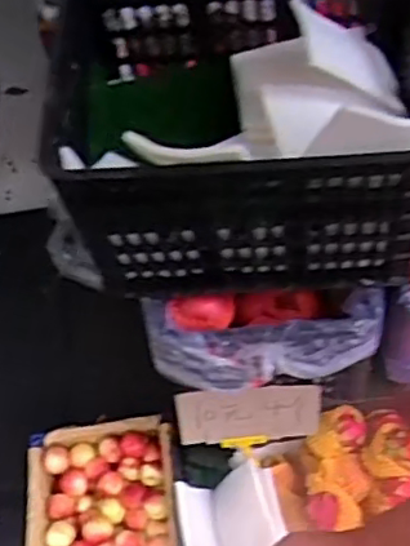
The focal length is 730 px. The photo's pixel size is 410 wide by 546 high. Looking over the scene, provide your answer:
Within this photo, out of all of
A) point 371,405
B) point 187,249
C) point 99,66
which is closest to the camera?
point 187,249

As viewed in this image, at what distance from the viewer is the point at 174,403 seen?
4.180 feet

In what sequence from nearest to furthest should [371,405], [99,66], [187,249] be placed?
[187,249] < [99,66] < [371,405]

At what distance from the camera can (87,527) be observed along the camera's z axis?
1385mm

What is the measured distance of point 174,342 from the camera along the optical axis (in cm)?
110.0

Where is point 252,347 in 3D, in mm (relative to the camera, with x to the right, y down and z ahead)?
(72, 115, 1108)

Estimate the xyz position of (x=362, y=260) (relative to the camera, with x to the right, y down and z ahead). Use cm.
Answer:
(23.3, -1.8, 106.9)

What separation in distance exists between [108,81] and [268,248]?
0.38 meters

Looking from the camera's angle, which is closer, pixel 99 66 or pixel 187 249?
pixel 187 249

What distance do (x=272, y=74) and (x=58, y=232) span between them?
3.470 feet

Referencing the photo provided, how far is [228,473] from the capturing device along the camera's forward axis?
1.43 m

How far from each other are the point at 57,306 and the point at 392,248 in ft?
3.79

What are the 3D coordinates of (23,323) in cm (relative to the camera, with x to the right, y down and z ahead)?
(-47.9, 13.9, 198.0)

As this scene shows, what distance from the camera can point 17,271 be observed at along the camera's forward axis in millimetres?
1979

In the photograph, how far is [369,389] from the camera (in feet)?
4.22

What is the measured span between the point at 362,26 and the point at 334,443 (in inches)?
28.29

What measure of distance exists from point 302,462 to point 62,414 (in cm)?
83.1

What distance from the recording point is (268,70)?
3.631ft

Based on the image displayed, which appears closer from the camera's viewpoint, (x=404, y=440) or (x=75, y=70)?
(x=75, y=70)

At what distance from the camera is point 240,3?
1.12m

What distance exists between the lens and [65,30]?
43.30 inches

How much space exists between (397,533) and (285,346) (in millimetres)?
561
